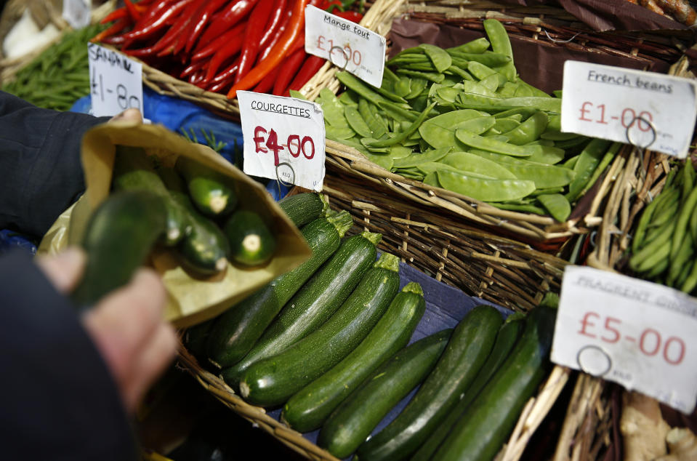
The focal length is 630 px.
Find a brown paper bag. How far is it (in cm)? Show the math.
Location: (166, 261)
Endpoints: (81, 154), (271, 278)
Apparent size = sqrt((271 - 81)**2 + (278 - 154)**2) = 227 px
True size ~ 18.2 cm
Depth = focal length * true size / apparent size = 630 * 18.2 / 227 = 50.5 cm
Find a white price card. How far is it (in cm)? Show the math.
Location: (283, 139)
Endpoints: (246, 91), (321, 189)
Apparent size = sqrt((321 - 246)**2 + (189 - 91)**2) = 123 px
True size ~ 13.2 cm
Depth = focal length * true size / apparent size = 630 * 13.2 / 123 = 67.6 cm
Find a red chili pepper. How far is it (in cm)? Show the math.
Location: (218, 43)
Endpoints: (191, 59), (244, 25)
Apparent size = sqrt((244 - 191)**2 + (59 - 25)**2) = 63 px
True size ~ 8.6 cm
Depth = focal length * true size / apparent size = 630 * 8.6 / 63 = 86.0 cm
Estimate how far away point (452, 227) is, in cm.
62.7
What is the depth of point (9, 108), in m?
0.668
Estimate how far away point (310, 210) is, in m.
0.690
